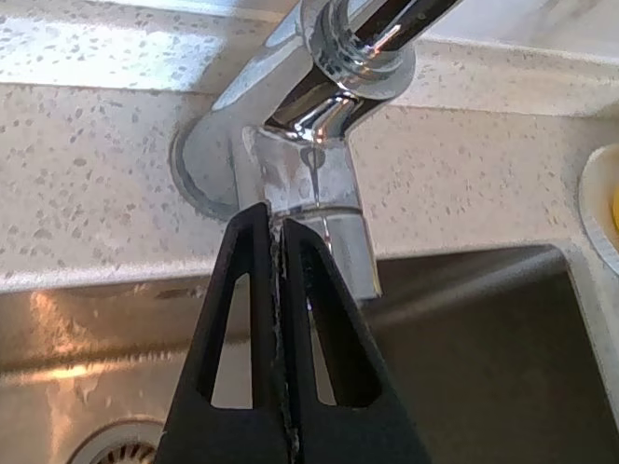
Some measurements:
- how far pixel (137, 450) from pixel (36, 154)
1: 0.262 m 2: 0.127 m
- 1
- In terms of distance to the camera, which is greater: pixel (612, 75) or pixel (330, 19)?
1: pixel (612, 75) 2: pixel (330, 19)
- 1
- Give me the depth of pixel (241, 106).
1: 0.115 m 2: 0.162 m 3: 0.227 m
- 3
- How far off is pixel (466, 355) from whoever took this picture?
1: 0.481 m 2: 1.033 m 3: 0.705 m
- 1
- In the actual world, pixel (466, 355) is how far from pixel (330, 19)?
1: 0.346 m 2: 0.041 m 3: 0.084 m 4: 0.171 m
- 1
- Please report the distance between the lens and pixel (36, 154).
1: 0.112 m 2: 0.024 m 3: 0.052 m 4: 0.240 m
- 4
- is pixel (137, 450) closer than 0.9 m to the camera
1: Yes 2: No
- 1
